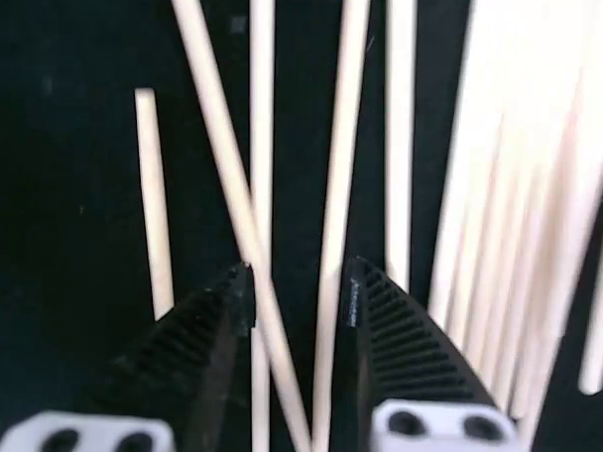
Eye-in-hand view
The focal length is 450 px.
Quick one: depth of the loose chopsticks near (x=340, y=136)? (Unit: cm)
12.1 centimetres
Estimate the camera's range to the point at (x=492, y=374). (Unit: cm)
14.7 centimetres
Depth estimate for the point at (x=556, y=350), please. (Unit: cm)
14.7 centimetres
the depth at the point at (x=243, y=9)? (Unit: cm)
11.1 centimetres
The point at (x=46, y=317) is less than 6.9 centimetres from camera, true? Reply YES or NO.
NO
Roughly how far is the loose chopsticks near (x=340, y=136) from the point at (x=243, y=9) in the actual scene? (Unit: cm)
4.0 centimetres
